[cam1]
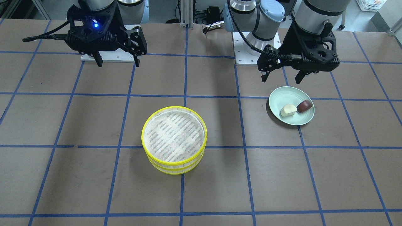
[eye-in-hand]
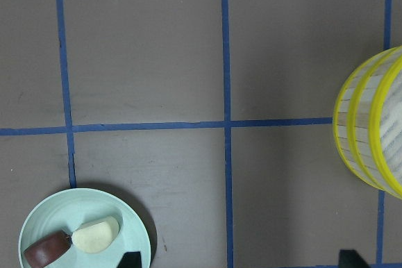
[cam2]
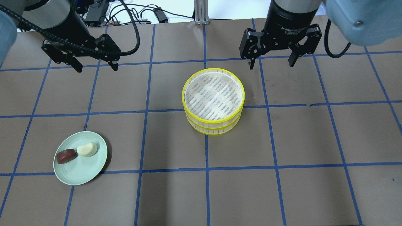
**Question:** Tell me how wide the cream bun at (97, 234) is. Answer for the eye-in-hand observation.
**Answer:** 44 millimetres

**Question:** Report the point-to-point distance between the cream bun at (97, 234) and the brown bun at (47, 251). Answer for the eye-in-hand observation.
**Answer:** 77 millimetres

